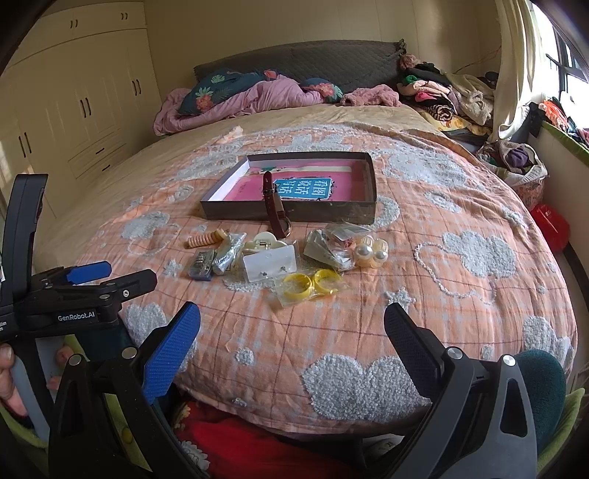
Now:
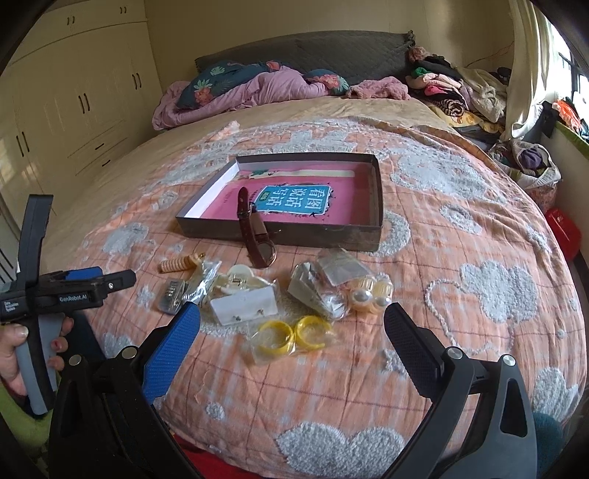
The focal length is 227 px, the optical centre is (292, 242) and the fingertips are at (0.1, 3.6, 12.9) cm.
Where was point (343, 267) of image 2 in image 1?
[348, 229]
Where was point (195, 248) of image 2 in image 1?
[218, 227]
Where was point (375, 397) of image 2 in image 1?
[383, 329]
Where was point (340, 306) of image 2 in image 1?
[347, 260]
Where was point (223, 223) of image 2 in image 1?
[244, 204]
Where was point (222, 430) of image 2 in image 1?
[250, 375]
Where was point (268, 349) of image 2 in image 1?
[292, 294]
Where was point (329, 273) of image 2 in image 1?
[337, 234]
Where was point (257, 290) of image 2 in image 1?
[281, 248]
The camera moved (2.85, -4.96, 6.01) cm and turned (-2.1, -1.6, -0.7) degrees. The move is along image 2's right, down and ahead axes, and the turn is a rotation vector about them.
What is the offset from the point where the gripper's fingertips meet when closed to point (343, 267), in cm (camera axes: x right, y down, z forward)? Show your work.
Match in image 1: (348, 229)
Lens distortion: small
Corrected for the turn = (348, 229) rotated by (2.1, 1.6, 0.7) degrees = (355, 221)
Parallax in y = 221 - 267 = -46 px
Pixels from centre = 221 - 242 = -21 px
Depth = (focal length · move down - pixels from centre · move ahead) / parallax = (227 · (-4.96) - (-21) · 6.01) / (-46) = (-1125.92 - (-126.21)) / (-46) = -999.71 / (-46) = 21.7 cm
Right of the camera ≈ 5.0 cm
Down from the camera ≈ 2.5 cm
Offset = (right, down, depth) - fingertips = (5.0, 2.5, 21.7) - (0.1, 3.6, 12.9) = (4.9, -1.1, 8.8) cm
Between the fingers? no
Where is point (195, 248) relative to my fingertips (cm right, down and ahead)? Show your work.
Match in image 1: (218, 227)
Lens distortion: too large to triangulate
Estimated depth ≈ 31.4 cm
Right of the camera ≈ -14.3 cm
Down from the camera ≈ 0.9 cm
Offset = (right, down, depth) - fingertips = (-14.3, 0.9, 31.4) - (0.1, 3.6, 12.9) = (-14.4, -2.7, 18.5) cm
Between the fingers? no
